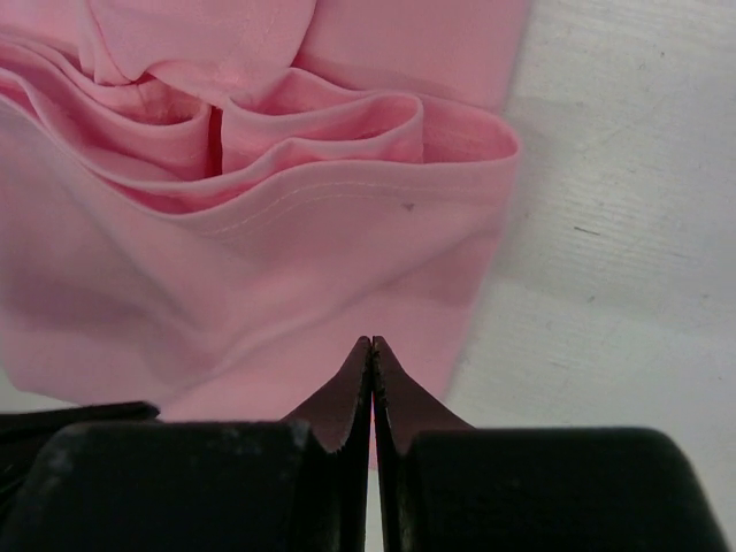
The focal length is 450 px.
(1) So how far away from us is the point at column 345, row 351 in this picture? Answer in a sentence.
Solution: The photo places the point at column 345, row 351 at a depth of 21.3 centimeters.
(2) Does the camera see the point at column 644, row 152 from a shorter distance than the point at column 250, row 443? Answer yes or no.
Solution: no
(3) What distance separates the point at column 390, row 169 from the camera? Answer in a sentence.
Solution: The z-distance from the camera to the point at column 390, row 169 is 14.1 centimeters.
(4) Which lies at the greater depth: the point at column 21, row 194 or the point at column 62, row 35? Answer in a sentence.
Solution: Between the point at column 62, row 35 and the point at column 21, row 194, the one that lies farther from the camera is the point at column 21, row 194.
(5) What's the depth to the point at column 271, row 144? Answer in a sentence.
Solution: In this image, the depth of the point at column 271, row 144 is roughly 14.3 centimeters.
